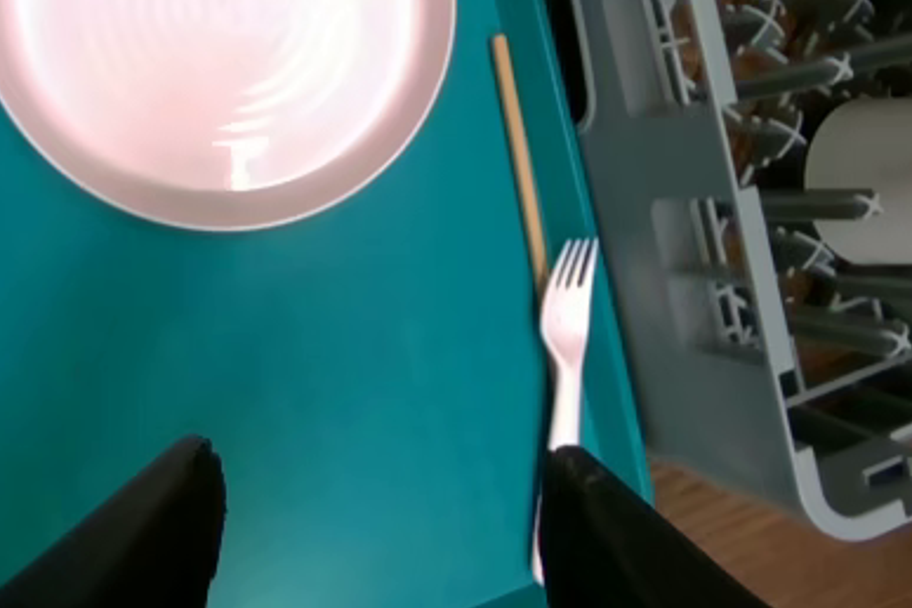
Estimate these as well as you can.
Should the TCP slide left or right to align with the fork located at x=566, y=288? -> right
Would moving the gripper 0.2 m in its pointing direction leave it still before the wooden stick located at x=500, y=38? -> Yes.
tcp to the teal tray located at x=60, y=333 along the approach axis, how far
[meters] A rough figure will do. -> 0.18
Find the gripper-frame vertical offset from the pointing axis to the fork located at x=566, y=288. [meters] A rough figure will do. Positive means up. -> -0.11
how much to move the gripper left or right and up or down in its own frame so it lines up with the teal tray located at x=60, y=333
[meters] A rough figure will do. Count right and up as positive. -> [-0.13, -0.11]
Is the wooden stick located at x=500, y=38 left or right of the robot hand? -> right
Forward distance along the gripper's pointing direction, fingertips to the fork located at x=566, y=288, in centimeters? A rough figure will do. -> 22
